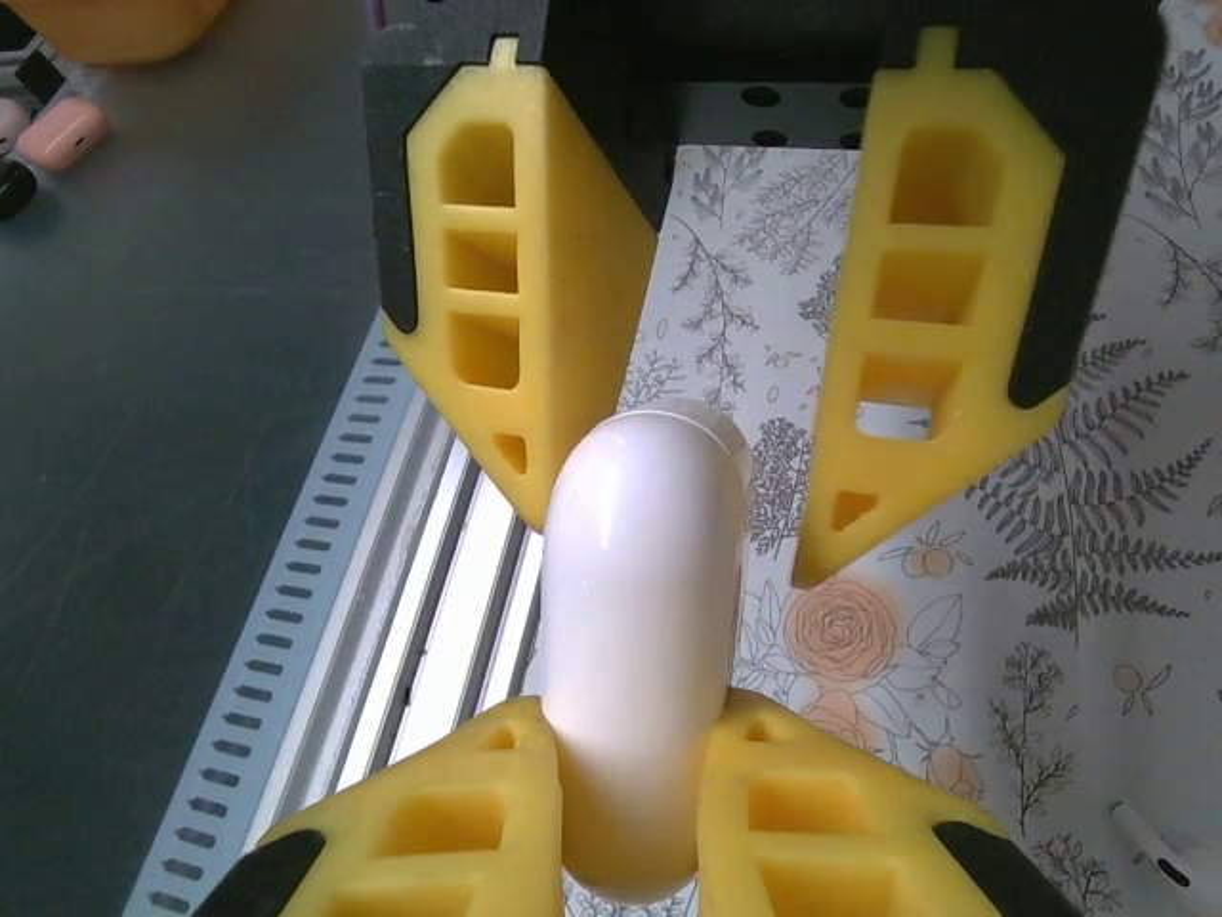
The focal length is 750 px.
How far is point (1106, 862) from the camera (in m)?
0.22
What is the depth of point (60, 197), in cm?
51.2
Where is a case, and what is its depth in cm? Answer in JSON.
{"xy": [640, 631], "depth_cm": 7.5}
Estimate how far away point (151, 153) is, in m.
0.51
